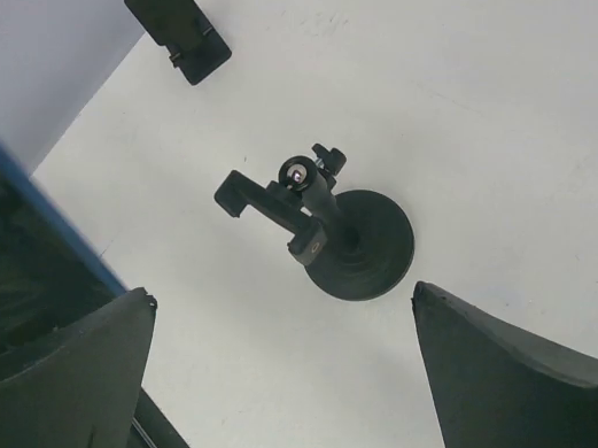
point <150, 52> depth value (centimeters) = 65.5
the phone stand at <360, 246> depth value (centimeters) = 43.4
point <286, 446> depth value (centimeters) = 41.1
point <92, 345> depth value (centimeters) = 10.0
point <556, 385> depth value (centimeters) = 7.1
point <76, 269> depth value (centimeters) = 16.7
